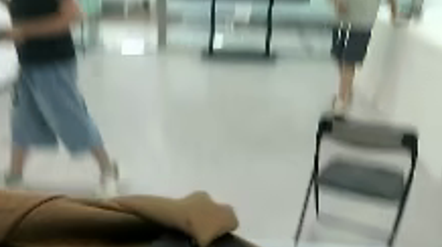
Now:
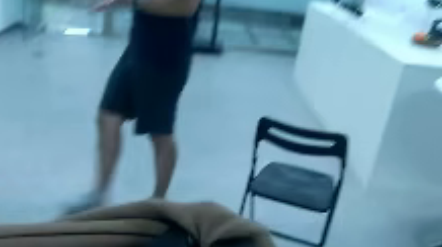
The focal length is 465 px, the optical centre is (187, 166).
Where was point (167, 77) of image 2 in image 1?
moved
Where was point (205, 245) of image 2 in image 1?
on the gripper
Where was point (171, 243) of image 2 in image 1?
on the gripper
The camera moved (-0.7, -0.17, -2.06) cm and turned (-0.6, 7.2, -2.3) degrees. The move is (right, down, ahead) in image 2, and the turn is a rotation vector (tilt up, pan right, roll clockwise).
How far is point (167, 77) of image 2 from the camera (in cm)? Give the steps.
Same point in image 1: it moved, so can't triangulate
Depth by eye ≈ 223.8 cm
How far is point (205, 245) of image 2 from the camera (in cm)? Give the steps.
Same point in image 1: it moves with the camera, so can't triangulate
Depth by eye ≈ 16.5 cm
